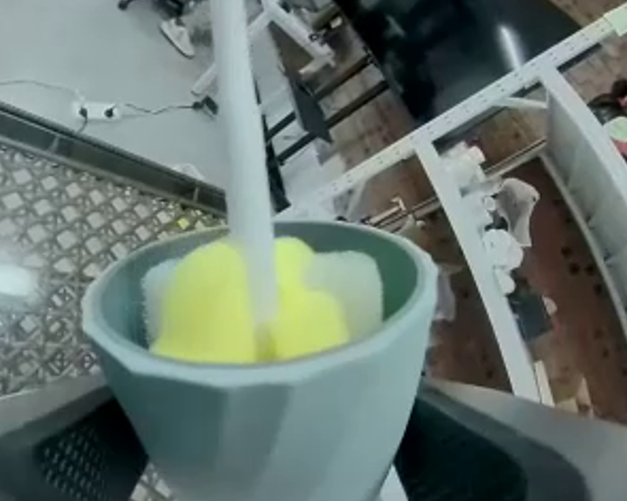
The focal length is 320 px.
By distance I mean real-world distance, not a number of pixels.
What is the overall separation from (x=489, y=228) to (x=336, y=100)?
1.380 meters

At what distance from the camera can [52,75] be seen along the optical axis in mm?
978

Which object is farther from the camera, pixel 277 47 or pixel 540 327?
pixel 277 47

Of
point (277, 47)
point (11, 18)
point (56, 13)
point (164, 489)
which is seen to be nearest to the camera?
point (164, 489)

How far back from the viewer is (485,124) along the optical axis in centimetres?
140.3

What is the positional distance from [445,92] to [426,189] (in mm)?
572

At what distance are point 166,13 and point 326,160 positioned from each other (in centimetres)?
163.2

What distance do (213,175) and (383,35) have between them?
1092 mm

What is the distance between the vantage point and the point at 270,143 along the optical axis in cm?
207.4

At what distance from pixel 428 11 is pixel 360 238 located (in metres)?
1.519

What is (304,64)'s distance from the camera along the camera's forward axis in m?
2.070

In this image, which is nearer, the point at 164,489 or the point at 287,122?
the point at 164,489

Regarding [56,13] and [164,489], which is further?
[56,13]

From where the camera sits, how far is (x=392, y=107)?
1721 mm

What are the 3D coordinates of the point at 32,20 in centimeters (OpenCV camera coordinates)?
(-129.7, -106.5, 93.1)

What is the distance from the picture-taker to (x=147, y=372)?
0.046 m

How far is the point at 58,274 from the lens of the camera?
338 millimetres

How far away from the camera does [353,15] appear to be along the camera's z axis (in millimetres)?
1369

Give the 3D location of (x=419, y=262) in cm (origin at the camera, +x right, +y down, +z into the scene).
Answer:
(2.2, 0.3, 6.6)

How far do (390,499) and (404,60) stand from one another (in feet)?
5.051

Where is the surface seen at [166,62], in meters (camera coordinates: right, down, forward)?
(-0.884, -1.150, 1.632)

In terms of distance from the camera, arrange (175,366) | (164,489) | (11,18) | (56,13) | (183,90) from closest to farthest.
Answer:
1. (175,366)
2. (164,489)
3. (11,18)
4. (56,13)
5. (183,90)

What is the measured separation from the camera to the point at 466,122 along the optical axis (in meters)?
0.900
